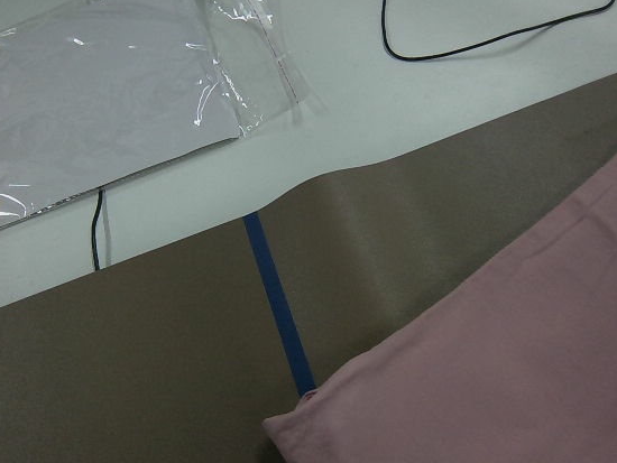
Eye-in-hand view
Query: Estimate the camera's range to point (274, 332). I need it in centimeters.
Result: 29.4 centimeters.
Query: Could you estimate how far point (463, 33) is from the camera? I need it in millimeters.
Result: 534 millimeters.
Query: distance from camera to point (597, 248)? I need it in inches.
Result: 11.2 inches.
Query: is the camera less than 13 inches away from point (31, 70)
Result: No.
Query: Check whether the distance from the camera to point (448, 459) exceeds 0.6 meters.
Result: No.
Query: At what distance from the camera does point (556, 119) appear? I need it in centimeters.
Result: 33.1 centimeters.
